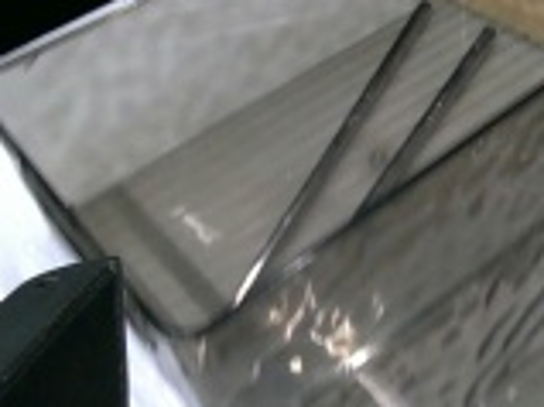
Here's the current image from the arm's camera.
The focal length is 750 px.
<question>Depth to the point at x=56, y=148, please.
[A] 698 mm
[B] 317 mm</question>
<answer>B</answer>
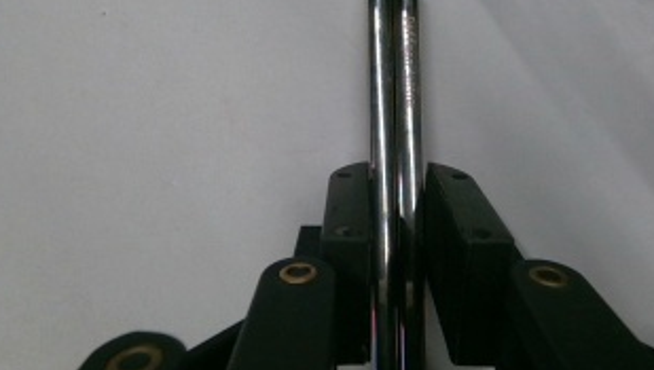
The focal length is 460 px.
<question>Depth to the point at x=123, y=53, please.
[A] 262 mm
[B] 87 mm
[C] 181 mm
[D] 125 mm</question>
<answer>D</answer>
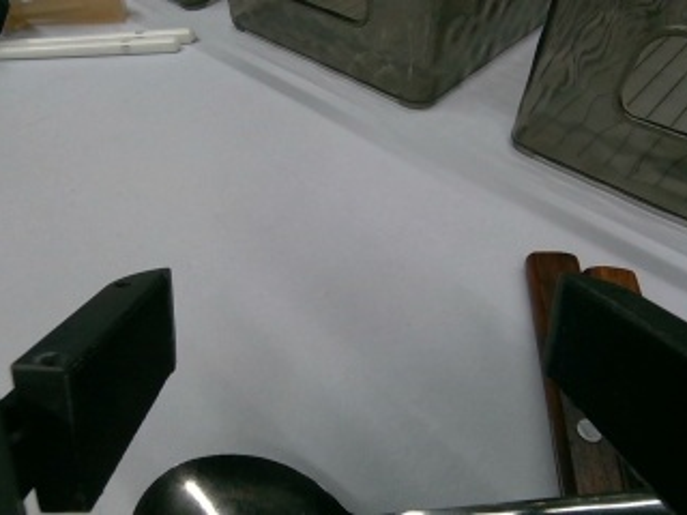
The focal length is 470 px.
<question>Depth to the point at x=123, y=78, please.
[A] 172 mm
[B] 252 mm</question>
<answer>B</answer>
